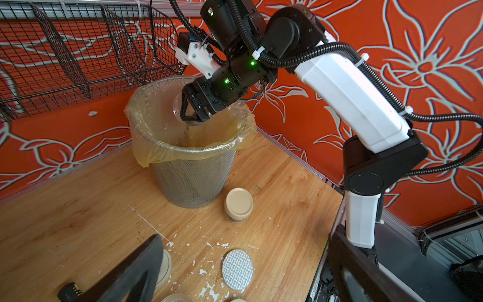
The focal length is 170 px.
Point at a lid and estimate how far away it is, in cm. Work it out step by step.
Position in the image: (239, 201)
Edges: (225, 203), (253, 203)
Size in pixels = 253 − 225 = 28 px
Real size ≈ 8.0 cm
Depth = focal length × real size / size in pixels = 170 × 8.0 / 28 = 48.6 cm
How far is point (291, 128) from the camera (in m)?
0.81
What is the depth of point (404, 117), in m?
0.25
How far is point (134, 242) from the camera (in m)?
0.43
